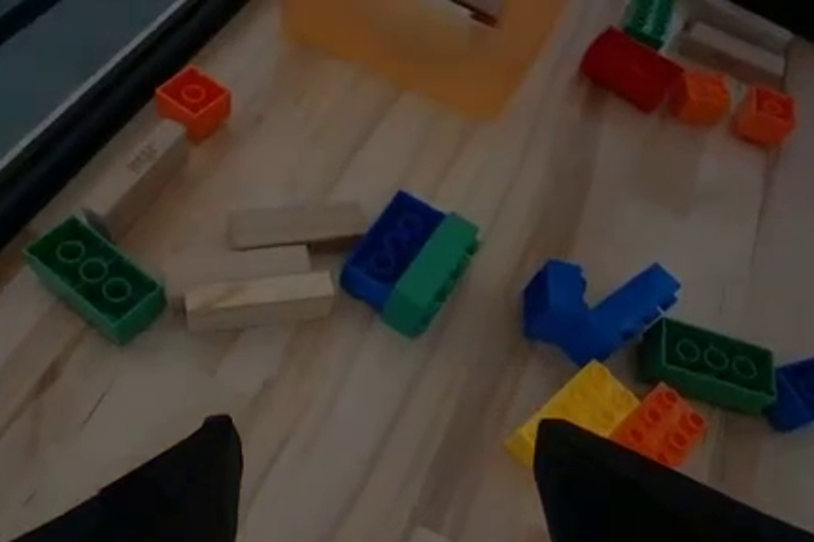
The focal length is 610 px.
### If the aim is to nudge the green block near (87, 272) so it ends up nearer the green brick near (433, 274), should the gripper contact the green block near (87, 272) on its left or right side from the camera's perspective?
left

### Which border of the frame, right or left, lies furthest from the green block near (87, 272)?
right

